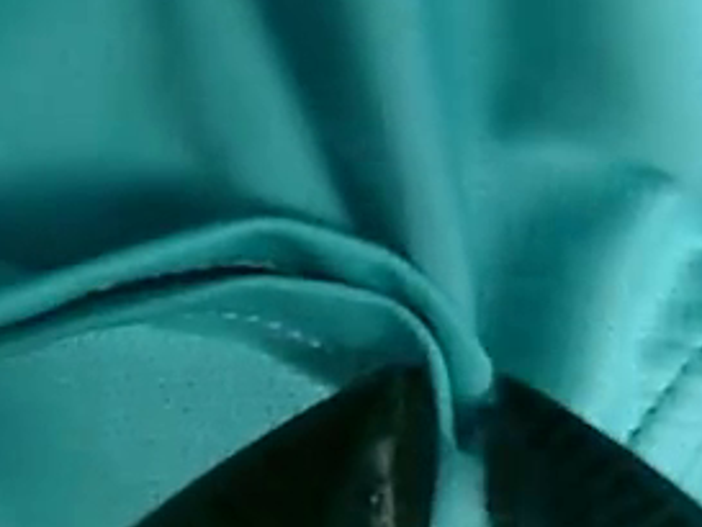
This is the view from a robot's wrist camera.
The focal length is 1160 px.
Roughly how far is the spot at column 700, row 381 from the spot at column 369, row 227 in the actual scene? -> 4.2 cm.
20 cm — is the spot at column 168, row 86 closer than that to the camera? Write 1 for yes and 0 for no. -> 1
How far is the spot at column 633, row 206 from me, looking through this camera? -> 12.6 cm.
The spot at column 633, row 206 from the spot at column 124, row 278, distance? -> 5.6 cm.
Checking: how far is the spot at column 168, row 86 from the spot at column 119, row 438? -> 4.2 cm.
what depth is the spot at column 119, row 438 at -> 13.8 cm.
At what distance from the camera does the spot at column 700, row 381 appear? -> 13.2 cm.
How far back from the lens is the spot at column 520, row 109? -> 12.6 cm.
